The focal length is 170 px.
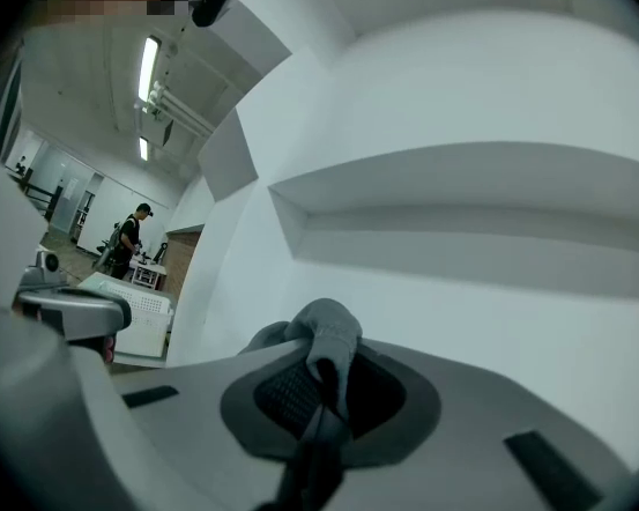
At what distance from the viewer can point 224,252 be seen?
0.384 m

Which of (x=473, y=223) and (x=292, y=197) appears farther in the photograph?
(x=292, y=197)

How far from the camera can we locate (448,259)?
26.4 centimetres

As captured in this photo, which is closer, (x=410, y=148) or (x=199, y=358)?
(x=410, y=148)

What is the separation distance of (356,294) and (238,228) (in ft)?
1.010

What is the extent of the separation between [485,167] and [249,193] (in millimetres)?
485

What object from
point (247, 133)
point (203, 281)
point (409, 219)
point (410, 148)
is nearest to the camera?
point (410, 148)

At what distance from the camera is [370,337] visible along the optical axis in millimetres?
312

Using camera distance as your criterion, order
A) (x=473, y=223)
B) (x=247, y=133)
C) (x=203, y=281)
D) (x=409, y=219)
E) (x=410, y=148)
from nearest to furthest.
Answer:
(x=410, y=148)
(x=473, y=223)
(x=409, y=219)
(x=247, y=133)
(x=203, y=281)

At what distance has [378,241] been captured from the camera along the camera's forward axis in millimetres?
365

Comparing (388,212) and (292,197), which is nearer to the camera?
(388,212)

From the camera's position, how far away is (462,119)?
16.0 centimetres

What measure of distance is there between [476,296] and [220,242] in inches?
22.47

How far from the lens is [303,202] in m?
0.473

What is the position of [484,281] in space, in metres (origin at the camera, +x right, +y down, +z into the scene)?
(0.271, 0.044, 0.216)

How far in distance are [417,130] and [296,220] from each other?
1.272 feet

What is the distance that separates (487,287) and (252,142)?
59.0cm

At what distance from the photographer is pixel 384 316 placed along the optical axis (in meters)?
0.309

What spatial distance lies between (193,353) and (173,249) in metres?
2.801

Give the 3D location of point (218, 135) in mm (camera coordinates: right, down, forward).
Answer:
(-311, -358, 434)

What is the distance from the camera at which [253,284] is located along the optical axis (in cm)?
43.4

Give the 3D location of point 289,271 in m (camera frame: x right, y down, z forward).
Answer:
(-0.088, 0.046, 0.509)

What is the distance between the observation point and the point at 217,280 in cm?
36.7
